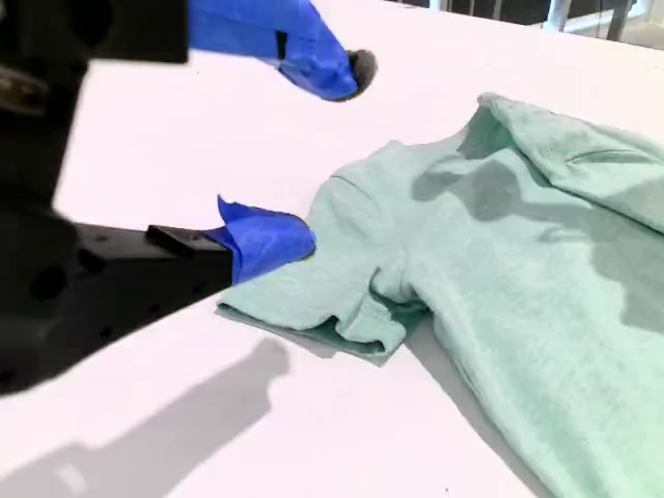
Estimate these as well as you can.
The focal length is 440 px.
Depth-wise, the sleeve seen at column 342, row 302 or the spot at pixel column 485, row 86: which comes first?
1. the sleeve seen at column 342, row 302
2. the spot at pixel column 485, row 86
1
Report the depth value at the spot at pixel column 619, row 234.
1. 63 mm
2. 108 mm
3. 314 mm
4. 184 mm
4
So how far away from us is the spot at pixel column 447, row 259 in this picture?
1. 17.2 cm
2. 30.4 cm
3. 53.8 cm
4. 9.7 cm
1
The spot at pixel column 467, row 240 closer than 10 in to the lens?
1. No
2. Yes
2
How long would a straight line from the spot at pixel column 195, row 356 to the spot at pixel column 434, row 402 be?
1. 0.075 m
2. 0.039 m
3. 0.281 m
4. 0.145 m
1
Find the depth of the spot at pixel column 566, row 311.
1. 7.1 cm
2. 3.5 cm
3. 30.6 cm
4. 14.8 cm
4
